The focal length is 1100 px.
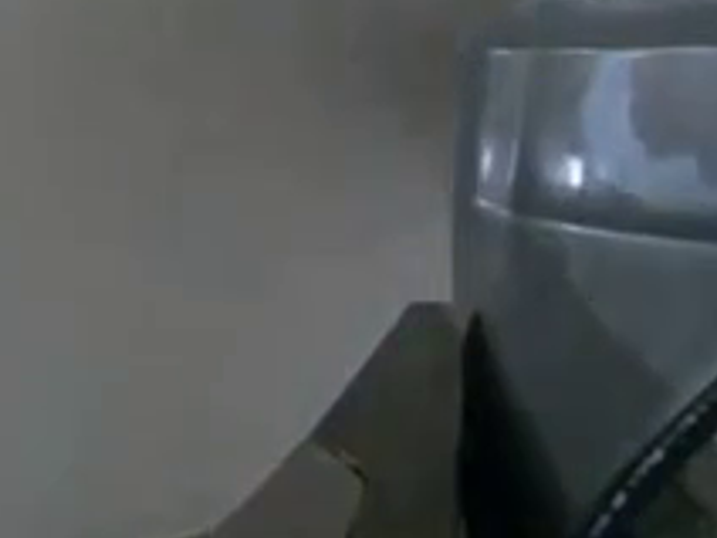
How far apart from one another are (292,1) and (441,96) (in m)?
0.03

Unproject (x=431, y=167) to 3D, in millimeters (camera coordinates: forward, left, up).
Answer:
(203, -13, 19)

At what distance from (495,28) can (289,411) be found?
0.08 meters

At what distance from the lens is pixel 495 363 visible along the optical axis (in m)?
0.09

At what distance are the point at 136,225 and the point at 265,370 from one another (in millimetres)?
38

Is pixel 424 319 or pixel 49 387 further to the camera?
pixel 49 387

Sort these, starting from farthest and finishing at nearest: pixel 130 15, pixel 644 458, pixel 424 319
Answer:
pixel 130 15 > pixel 424 319 > pixel 644 458

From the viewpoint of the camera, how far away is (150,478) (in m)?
0.22

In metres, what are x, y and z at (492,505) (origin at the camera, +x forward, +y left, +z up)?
(0.091, -0.011, -0.019)

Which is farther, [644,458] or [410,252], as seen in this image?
[410,252]

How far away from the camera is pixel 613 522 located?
0.214 feet

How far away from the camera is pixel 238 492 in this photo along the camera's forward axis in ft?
0.73

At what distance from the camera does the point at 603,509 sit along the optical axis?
6.6 centimetres

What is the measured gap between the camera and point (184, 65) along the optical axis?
0.19 m

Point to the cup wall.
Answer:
(532, 272)

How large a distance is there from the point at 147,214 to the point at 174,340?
0.03 metres

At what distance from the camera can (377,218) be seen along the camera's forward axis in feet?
0.68

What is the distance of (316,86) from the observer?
19.7cm
